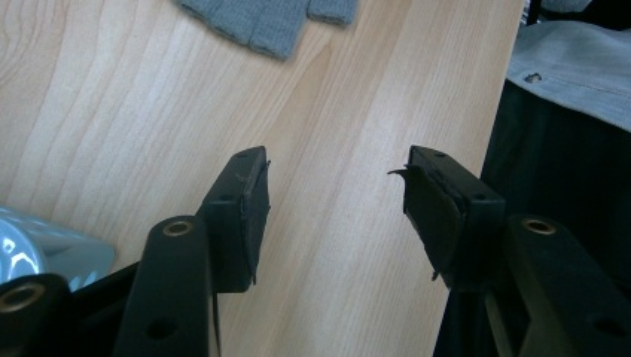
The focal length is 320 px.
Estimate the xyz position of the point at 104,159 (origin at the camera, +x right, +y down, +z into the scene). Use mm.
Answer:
(-107, -10, 163)

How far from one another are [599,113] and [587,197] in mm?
59

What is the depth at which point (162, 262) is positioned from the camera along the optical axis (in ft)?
0.209

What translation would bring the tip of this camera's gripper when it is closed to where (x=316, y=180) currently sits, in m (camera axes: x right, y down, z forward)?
(-0.004, 0.006, 0.077)

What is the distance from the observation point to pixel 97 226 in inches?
6.20

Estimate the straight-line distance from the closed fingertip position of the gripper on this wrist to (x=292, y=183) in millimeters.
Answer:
76

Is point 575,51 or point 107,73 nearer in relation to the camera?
point 107,73

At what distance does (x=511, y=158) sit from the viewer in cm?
22.1

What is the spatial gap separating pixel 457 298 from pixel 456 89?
0.439 feet

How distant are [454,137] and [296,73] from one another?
0.356 ft

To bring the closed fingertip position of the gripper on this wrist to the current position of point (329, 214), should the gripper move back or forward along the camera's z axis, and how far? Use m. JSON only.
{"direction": "forward", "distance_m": 0.075}

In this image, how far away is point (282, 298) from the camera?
170 millimetres

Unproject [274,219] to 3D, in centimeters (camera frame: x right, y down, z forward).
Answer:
(-2.2, 2.2, 17.6)

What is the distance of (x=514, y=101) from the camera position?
0.758ft

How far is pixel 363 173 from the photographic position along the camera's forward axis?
0.628 ft

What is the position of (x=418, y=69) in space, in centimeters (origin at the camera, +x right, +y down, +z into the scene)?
(6.8, -7.2, 21.1)

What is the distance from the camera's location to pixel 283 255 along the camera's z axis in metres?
0.174

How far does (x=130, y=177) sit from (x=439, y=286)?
182 millimetres

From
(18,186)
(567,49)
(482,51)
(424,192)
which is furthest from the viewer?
(567,49)

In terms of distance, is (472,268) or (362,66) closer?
(472,268)

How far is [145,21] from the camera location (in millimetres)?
179

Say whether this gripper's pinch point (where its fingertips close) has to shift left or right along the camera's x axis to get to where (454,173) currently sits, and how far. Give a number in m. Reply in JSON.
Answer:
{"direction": "right", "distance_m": 0.034}

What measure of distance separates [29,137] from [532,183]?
297 millimetres

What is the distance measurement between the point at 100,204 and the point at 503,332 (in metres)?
0.174

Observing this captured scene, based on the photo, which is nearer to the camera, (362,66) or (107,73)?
(107,73)

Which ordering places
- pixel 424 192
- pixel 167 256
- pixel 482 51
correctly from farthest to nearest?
pixel 482 51 → pixel 424 192 → pixel 167 256

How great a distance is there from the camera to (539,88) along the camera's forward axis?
0.773 ft
